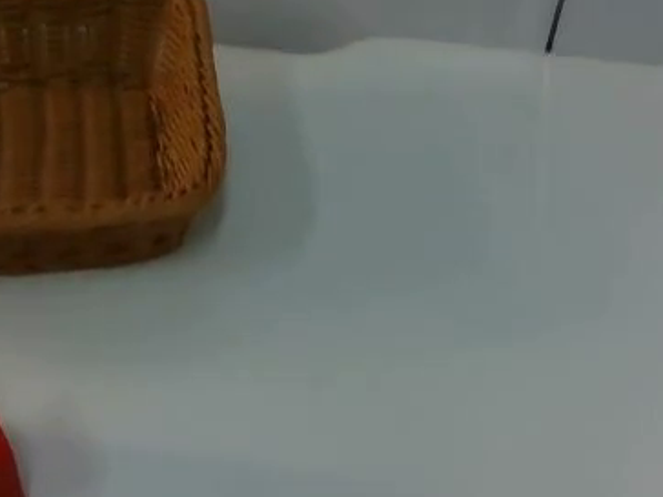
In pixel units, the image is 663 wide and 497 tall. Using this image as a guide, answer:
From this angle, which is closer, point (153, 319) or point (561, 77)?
point (153, 319)

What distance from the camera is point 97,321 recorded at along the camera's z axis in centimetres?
57.3

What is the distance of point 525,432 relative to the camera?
1.780 ft

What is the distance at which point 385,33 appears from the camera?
75.0 cm

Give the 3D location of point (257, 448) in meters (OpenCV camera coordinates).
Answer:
(-0.035, 0.096, 0.524)

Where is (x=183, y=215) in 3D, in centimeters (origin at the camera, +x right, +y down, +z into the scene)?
(-7.4, -1.6, 55.1)

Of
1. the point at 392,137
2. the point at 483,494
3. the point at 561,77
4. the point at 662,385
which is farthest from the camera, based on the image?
the point at 561,77

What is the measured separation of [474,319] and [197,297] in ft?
0.483

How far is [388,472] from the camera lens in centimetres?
52.0

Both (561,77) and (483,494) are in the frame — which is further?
(561,77)

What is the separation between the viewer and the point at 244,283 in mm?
598

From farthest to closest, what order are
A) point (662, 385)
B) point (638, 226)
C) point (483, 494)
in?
point (638, 226) → point (662, 385) → point (483, 494)

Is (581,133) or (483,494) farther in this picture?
(581,133)

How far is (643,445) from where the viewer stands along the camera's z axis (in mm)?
542

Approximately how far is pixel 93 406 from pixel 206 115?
6.48 inches

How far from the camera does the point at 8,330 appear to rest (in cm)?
56.4

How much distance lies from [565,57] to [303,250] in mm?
247

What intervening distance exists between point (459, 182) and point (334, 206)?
3.07 inches

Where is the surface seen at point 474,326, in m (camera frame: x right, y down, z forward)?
(0.075, 0.041, 0.587)

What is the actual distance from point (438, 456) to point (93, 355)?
180 millimetres

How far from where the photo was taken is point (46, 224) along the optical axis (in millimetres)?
533

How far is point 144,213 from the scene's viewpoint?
54.2cm

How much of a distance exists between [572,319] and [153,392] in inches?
8.82
